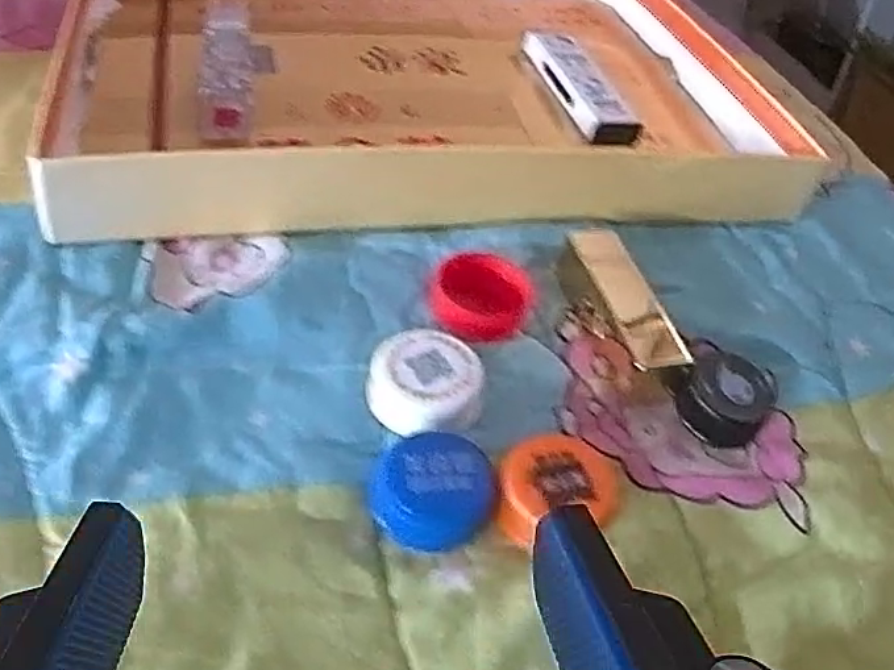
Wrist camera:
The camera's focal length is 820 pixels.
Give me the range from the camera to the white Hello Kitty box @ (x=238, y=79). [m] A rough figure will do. 0.30 m
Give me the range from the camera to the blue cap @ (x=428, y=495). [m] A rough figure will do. 0.19 m
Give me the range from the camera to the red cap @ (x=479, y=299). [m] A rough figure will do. 0.25 m
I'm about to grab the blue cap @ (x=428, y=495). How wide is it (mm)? 30 mm
